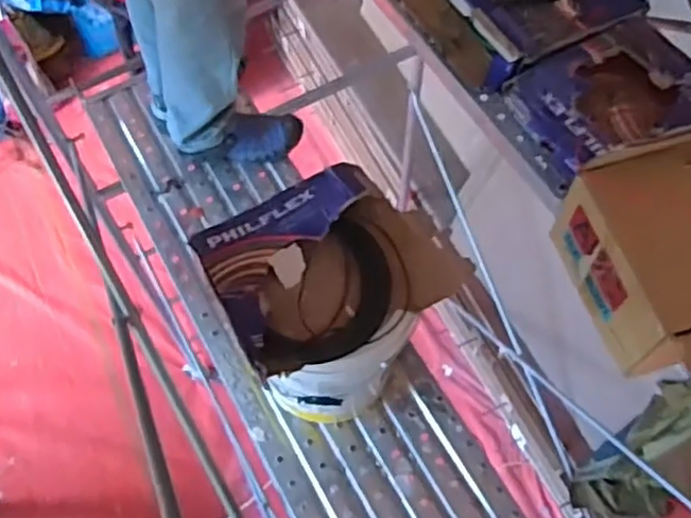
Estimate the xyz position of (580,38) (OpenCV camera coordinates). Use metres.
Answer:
(0.388, -0.365, 1.225)

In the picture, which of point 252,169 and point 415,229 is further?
point 252,169

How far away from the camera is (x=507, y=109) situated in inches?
48.14

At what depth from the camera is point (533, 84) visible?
1.199m

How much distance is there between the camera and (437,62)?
1.326 metres

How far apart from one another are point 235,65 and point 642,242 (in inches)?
34.42

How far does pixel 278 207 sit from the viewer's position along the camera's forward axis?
1151 millimetres

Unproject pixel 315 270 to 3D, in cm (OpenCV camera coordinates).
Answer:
(-4.8, 1.8, 113.8)

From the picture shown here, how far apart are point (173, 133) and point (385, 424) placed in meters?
0.789

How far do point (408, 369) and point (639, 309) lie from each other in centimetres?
64.6

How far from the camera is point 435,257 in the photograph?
116.8 cm

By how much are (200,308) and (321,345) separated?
564 millimetres

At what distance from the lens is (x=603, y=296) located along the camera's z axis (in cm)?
99.9

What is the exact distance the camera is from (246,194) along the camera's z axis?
1.703 metres

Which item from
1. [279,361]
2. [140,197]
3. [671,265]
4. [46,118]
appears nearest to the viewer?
[671,265]

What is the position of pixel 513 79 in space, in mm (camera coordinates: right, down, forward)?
(276, -297, 1217)

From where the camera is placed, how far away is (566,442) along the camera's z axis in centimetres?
275.9

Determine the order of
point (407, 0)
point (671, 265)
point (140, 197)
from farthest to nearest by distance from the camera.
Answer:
point (140, 197) → point (407, 0) → point (671, 265)

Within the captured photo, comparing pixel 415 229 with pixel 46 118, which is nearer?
pixel 415 229

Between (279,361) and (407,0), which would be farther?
(407,0)

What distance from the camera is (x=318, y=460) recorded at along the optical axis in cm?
140.2

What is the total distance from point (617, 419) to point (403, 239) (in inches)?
71.04

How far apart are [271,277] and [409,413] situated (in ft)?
1.597
